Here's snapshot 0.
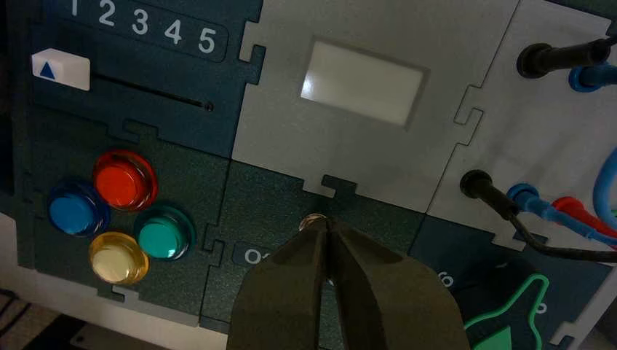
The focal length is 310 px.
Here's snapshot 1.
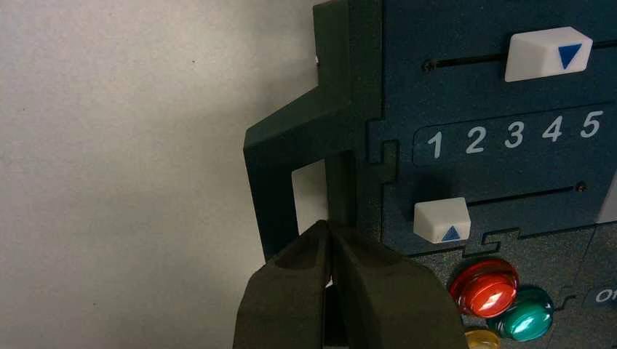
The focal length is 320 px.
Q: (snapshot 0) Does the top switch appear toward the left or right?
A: Left
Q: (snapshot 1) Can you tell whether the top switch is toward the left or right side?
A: Right
